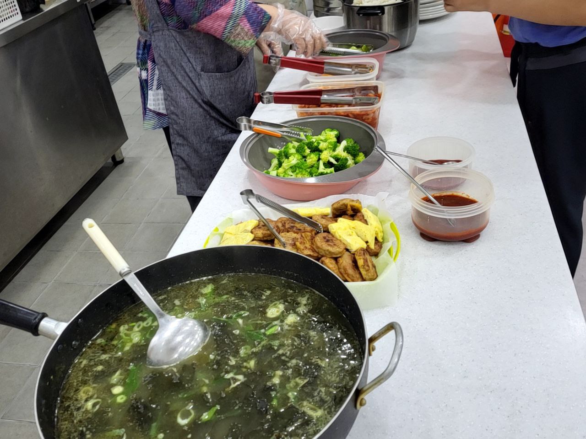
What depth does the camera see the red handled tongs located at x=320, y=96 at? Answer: 1.65m
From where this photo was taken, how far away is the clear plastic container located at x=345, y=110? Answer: 1.63m
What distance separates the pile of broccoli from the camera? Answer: 1.51m
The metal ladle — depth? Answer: 1.13m
